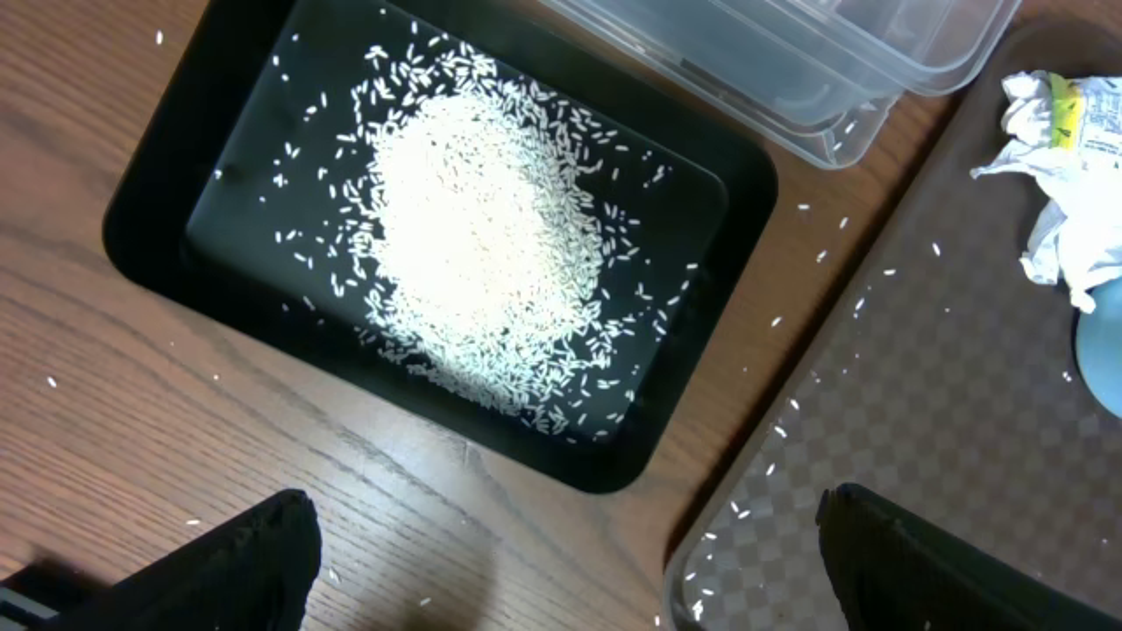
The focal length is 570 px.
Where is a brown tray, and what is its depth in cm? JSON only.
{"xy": [937, 409], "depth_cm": 32.1}
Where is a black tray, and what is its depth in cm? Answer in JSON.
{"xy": [193, 248], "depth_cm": 28.8}
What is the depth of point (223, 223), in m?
0.289
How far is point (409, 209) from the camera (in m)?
0.295
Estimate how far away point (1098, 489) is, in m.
0.330
